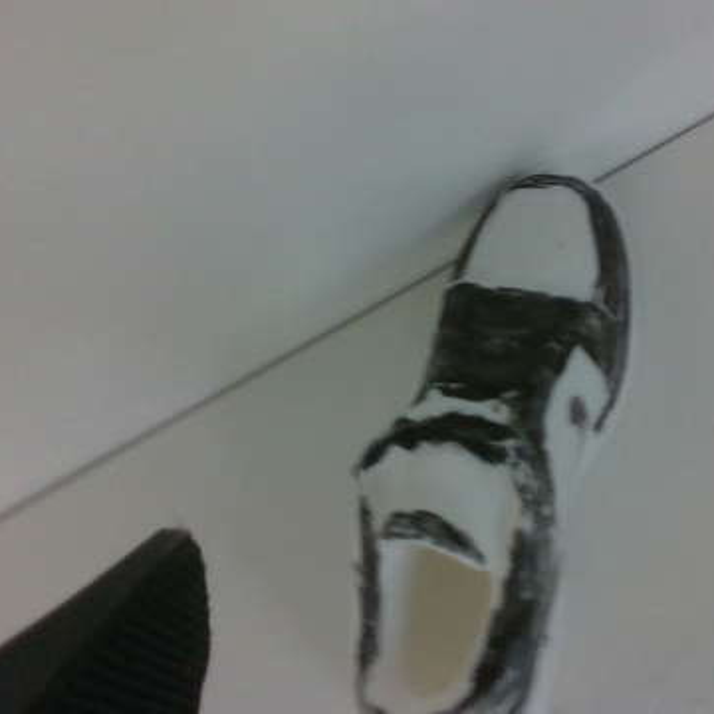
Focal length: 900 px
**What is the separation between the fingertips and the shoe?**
Approximately 88 mm.

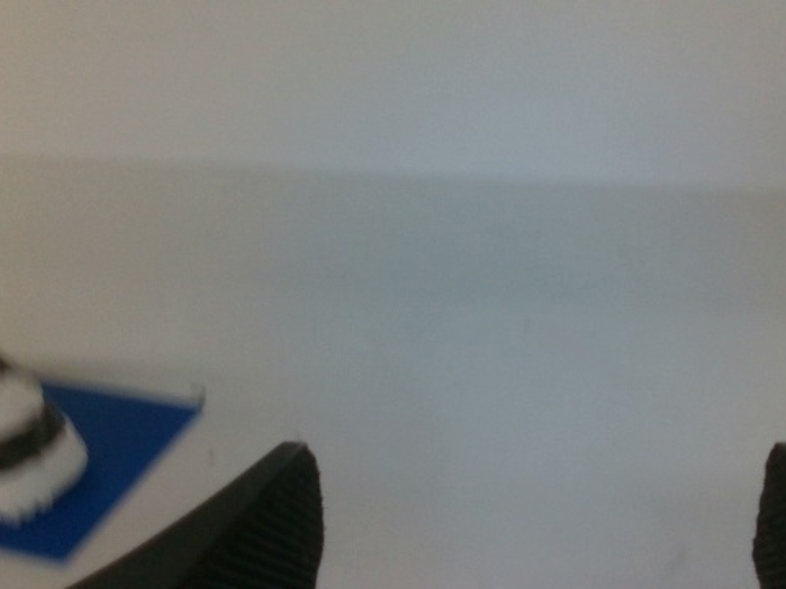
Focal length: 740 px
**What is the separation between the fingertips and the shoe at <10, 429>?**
Approximately 284 mm.

